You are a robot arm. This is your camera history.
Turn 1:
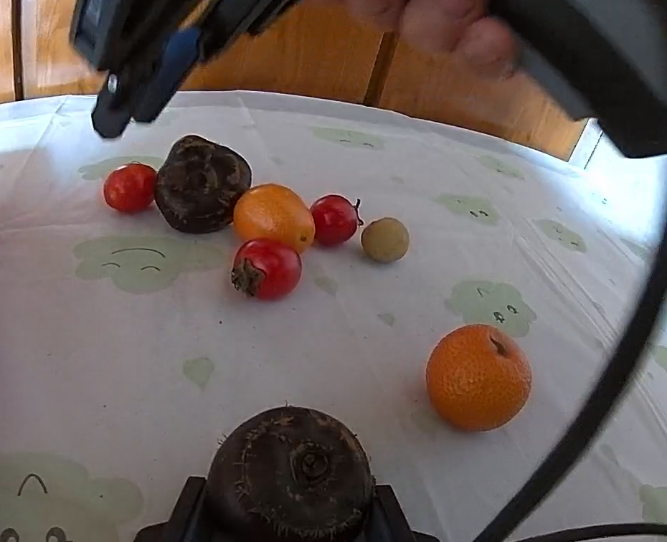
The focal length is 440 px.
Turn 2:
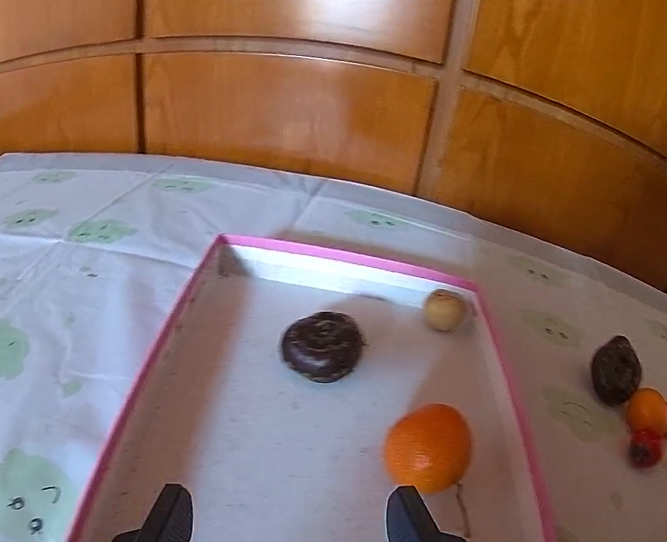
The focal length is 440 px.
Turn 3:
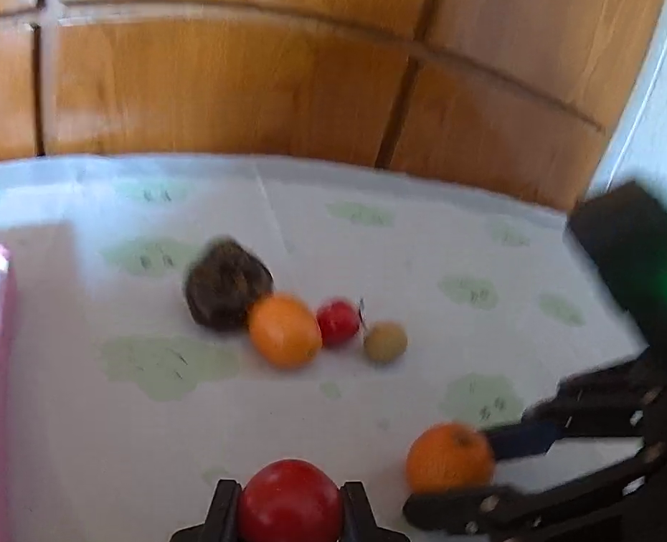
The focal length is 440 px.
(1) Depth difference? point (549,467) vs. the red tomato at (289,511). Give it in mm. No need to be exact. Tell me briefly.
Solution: I'd say 123 mm.
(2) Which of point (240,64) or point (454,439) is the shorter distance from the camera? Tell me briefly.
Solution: Point (454,439) is closer.
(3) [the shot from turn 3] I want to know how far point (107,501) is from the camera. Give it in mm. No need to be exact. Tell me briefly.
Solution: Roughly 134 mm from the viewpoint.
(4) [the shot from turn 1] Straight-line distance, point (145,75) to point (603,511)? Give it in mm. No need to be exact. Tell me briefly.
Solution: Close to 248 mm.
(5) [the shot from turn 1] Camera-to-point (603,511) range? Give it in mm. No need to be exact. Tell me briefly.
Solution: Around 138 mm.
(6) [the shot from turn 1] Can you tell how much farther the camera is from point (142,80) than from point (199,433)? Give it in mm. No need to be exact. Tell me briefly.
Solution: The gap is 22 mm.
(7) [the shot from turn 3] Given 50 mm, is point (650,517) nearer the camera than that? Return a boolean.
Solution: false
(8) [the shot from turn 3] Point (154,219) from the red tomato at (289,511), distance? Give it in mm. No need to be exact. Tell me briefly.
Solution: Straight line: 268 mm.
